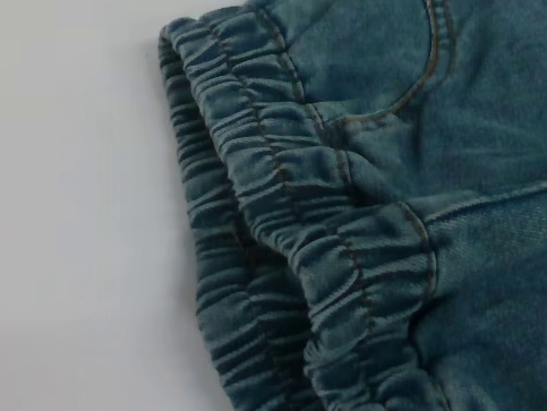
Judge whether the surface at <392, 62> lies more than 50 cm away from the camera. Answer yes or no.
No.
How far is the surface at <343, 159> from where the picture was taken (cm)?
About 25.2 cm.
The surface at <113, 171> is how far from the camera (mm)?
About 268 mm.
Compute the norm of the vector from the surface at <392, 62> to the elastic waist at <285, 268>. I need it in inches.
About 4.2 in.
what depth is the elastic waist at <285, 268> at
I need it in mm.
About 239 mm.
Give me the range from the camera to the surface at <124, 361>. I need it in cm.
About 23.7 cm.
